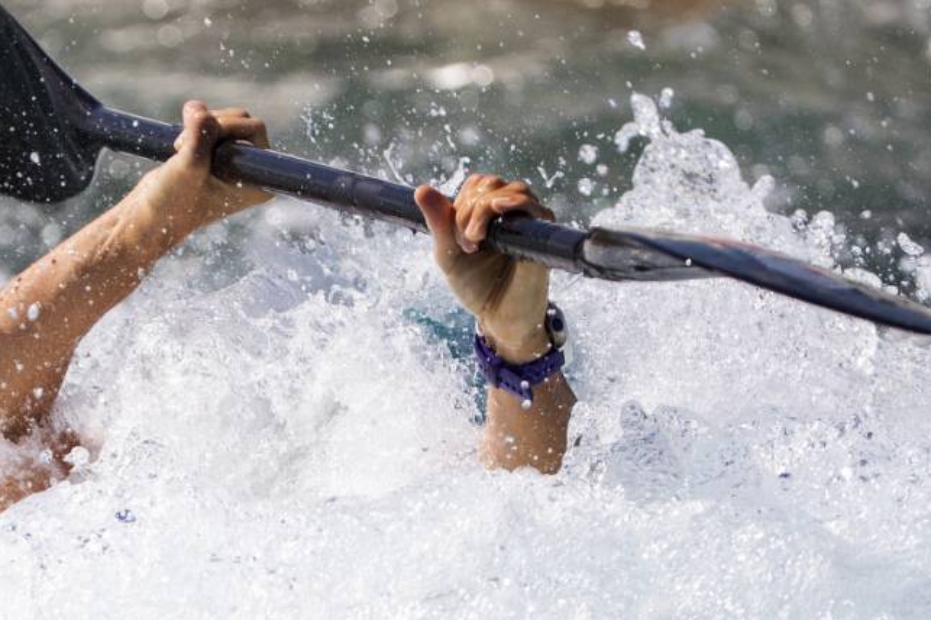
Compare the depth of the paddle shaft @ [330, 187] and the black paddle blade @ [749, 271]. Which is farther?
The paddle shaft
